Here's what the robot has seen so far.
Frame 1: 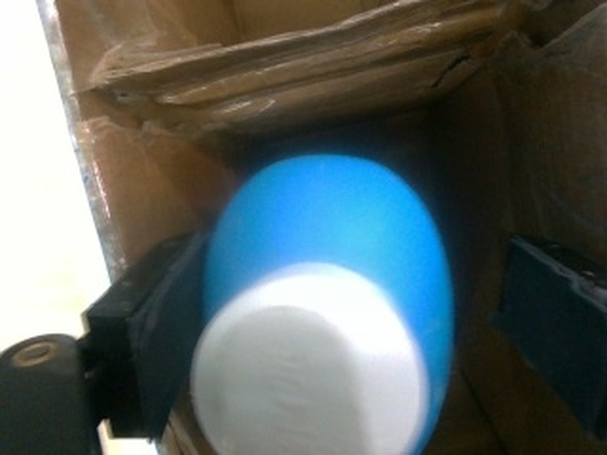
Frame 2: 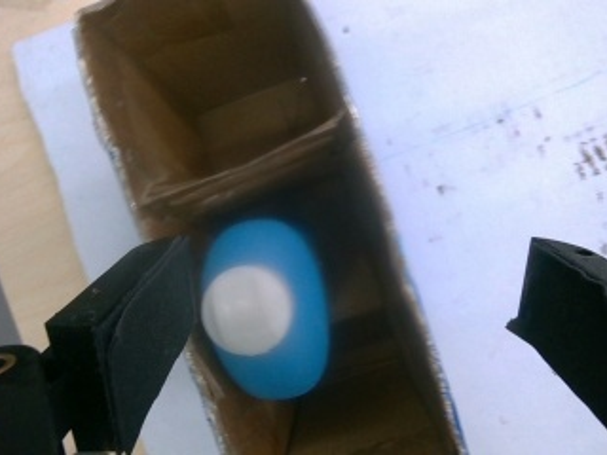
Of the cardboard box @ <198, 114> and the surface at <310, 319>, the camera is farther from the cardboard box @ <198, 114>.
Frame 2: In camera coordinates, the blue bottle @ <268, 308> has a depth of 0.148 m.
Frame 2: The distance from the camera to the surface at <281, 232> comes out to 0.176 m.
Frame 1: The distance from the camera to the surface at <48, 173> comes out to 0.273 m.
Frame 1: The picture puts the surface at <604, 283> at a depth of 0.066 m.
